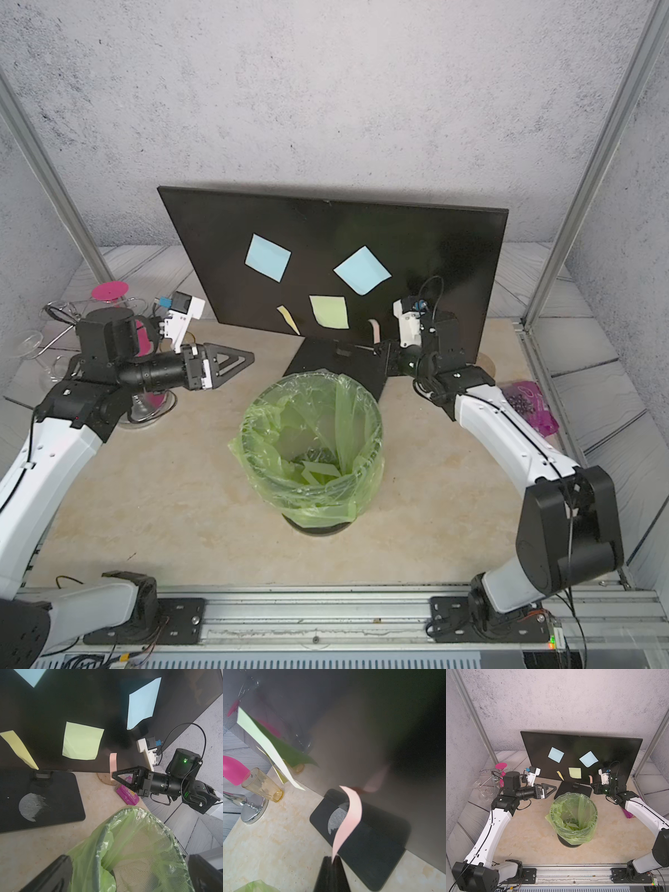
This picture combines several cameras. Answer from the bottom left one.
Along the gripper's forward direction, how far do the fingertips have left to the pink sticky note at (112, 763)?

0.286 meters

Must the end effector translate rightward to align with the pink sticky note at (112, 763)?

no

